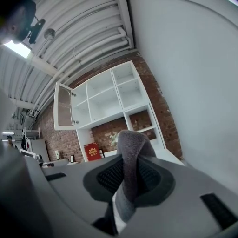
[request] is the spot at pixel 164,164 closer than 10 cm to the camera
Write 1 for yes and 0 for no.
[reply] 1
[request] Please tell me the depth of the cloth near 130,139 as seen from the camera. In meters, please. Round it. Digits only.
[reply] 0.11
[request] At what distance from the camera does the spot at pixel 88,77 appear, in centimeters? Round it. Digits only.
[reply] 140
